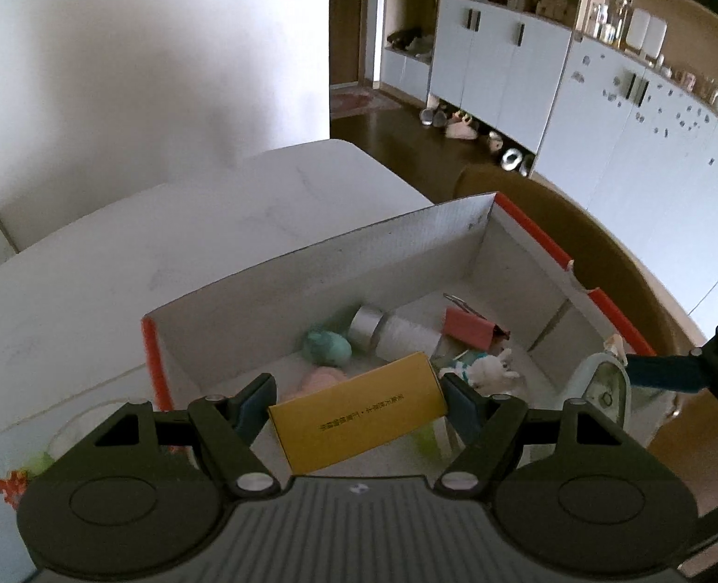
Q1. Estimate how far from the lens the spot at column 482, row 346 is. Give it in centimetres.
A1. Looks like 25.9 cm.

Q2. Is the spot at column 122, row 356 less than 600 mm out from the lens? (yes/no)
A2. Yes.

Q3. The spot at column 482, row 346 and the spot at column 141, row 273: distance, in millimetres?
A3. Close to 372 mm.

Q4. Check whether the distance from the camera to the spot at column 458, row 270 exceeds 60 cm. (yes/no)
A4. No.

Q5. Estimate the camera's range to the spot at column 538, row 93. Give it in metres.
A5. Roughly 1.401 m from the viewpoint.

